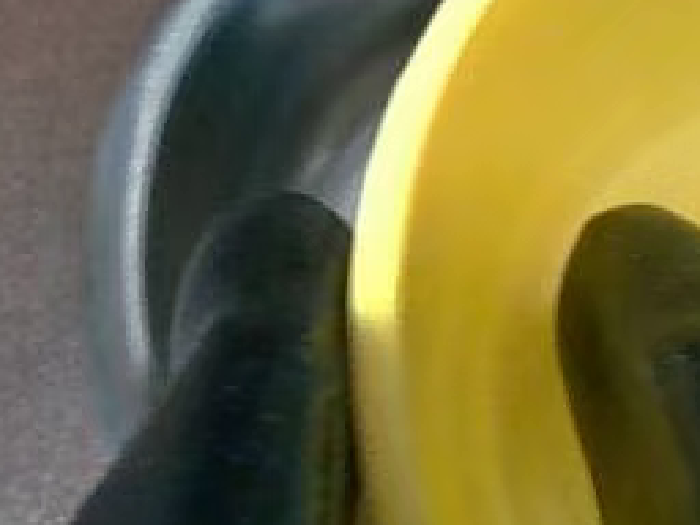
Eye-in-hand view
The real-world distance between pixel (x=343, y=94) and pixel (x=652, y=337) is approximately 11.3 cm.
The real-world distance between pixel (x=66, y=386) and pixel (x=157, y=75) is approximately 4.9 cm.
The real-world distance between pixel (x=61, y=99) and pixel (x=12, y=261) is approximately 3.1 cm.
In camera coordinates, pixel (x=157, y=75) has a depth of 16.4 cm.
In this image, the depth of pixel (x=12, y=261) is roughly 15.5 cm.
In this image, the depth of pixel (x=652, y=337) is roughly 7.5 cm.
